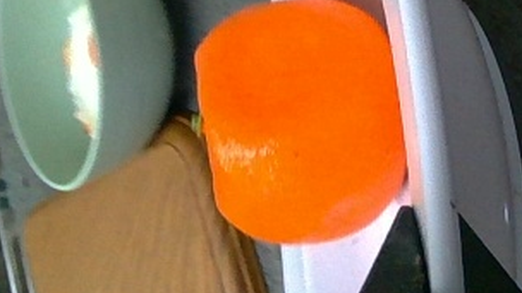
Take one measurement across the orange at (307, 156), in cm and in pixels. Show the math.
Physical size ≈ 5.6 cm
Endpoints: (283, 1), (320, 240)
Size in the image = √((320 - 283)² + (240 - 1)²) = 242 px
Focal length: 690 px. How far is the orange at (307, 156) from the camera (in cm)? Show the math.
Distance = focal length · physical size / size in the image = 690 · 5.6 / 242 = 16.0 cm
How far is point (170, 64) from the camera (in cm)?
32.7
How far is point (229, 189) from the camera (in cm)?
15.9
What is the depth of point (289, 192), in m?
0.15
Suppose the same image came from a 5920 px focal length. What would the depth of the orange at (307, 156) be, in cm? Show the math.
Distance = focal length · physical size / size in the image = 5920 · 5.6 / 242 = 137.0 cm
